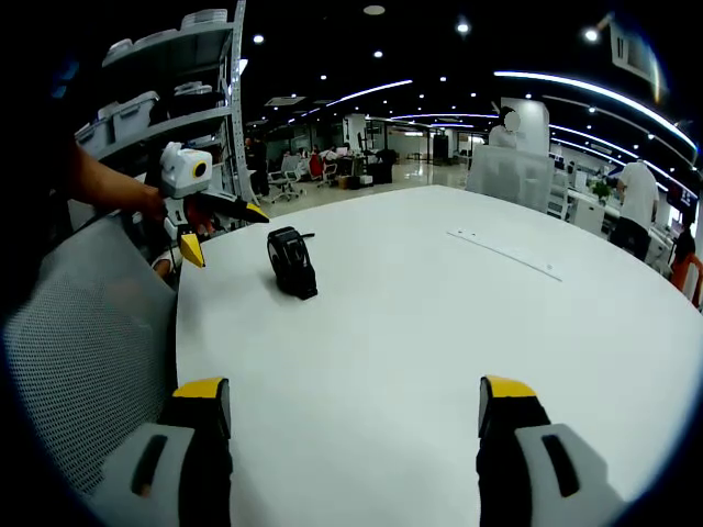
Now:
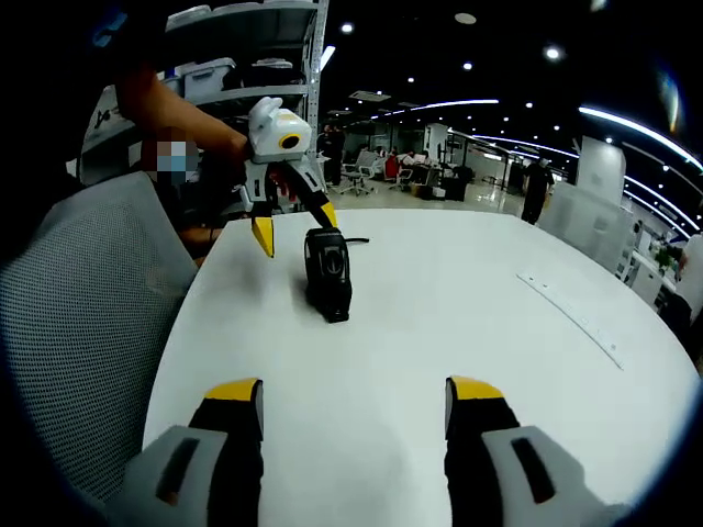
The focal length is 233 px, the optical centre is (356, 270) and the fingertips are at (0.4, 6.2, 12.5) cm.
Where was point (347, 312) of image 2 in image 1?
[316, 288]
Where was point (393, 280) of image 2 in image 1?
[344, 259]
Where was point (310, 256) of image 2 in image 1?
[275, 252]
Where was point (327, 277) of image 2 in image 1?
[294, 264]
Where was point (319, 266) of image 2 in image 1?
[285, 257]
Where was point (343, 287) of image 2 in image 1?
[307, 269]
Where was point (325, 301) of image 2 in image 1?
[297, 283]
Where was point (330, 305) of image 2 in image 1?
[301, 285]
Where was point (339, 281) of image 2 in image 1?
[303, 266]
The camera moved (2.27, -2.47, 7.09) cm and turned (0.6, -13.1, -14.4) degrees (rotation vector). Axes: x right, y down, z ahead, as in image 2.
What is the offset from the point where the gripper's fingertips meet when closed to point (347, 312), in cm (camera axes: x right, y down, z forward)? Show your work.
In image 1: (316, 288)
Lens distortion: small
Corrected for the turn = (316, 288) rotated by (-0.6, 13.1, 14.4) degrees = (366, 286)
Disparity in y = 286 - 312 = -26 px
Pixels from centre = 286 - 270 = 16 px
Depth = (focal length * move down - pixels from centre * move ahead) / disparity = (233 * (-2.47) - 16 * 7.09) / (-26) = (-575.51 - 113.44) / (-26) = -688.95 / (-26) = 26.5 cm
Right of the camera = (x - centre x) * depth / focal length = (347 - 356) * 26.5 / 233 = -1.0 cm
Down from the camera = (y - centre y) * depth / focal length = (312 - 270) * 26.5 / 233 = 4.8 cm
Offset = (right, down, depth) - fingertips = (-1.0, 4.8, 26.5) - (0.4, 6.2, 12.5) = (-1.4, -1.4, 14.0) cm
Is that point where the fingertips would close? no
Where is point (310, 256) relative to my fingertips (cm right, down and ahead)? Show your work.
In image 1: (275, 252)
Lens distortion: too large to triangulate
Estimated depth ~ 26.9 cm
Right of the camera = (x - centre x) * depth / focal length = (310 - 356) * 26.9 / 233 = -5.3 cm
Down from the camera = (y - centre y) * depth / focal length = (256 - 270) * 26.9 / 233 = -1.6 cm
Offset = (right, down, depth) - fingertips = (-5.3, -1.6, 26.9) - (0.4, 6.2, 12.5) = (-5.7, -7.8, 14.4) cm
Is that point where the fingertips would close? no
